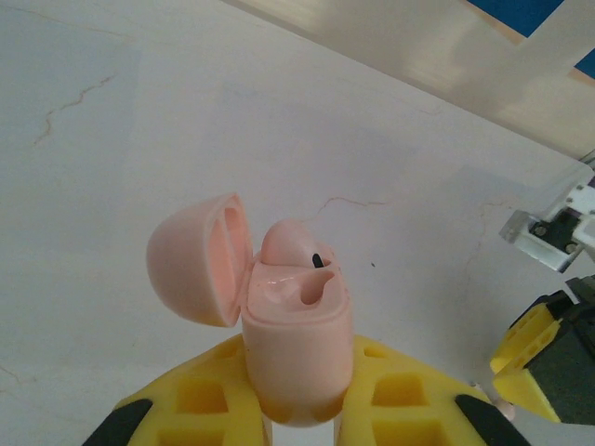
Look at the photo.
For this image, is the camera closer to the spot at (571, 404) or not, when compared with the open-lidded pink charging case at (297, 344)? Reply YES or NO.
NO
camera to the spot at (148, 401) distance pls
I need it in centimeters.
6.5 centimeters.
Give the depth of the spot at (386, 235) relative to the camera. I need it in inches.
Close to 13.2 inches.
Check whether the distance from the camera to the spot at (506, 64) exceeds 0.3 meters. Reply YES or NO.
YES
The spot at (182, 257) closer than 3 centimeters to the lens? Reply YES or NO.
NO
